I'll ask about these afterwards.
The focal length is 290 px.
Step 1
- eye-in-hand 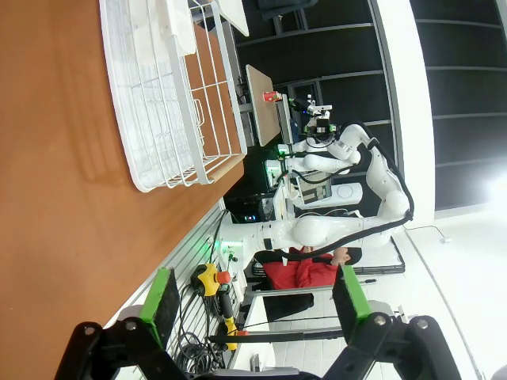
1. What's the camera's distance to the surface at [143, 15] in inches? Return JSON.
{"value_in": 15.0}
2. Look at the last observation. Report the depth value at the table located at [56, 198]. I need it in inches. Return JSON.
{"value_in": 12.1}
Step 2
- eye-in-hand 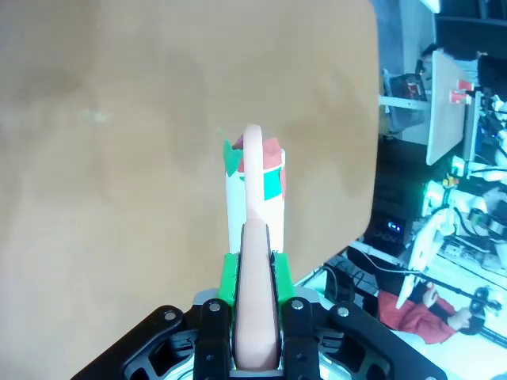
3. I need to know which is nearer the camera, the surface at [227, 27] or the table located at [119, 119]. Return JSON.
{"value": "table located at [119, 119]"}
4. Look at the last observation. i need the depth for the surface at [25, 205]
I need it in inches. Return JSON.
{"value_in": 8.8}
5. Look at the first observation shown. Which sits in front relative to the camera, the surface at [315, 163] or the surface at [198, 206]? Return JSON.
{"value": "surface at [198, 206]"}
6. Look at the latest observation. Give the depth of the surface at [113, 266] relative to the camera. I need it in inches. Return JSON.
{"value_in": 12.1}
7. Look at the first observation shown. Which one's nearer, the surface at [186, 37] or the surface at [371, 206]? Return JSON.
{"value": "surface at [186, 37]"}
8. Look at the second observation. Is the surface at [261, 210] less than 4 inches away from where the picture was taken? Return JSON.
{"value": false}
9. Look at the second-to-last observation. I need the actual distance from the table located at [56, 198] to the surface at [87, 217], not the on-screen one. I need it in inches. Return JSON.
{"value_in": 2.5}
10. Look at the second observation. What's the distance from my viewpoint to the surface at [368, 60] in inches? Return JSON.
{"value_in": 22.0}
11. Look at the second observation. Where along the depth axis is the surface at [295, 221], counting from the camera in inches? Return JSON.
{"value_in": 20.1}
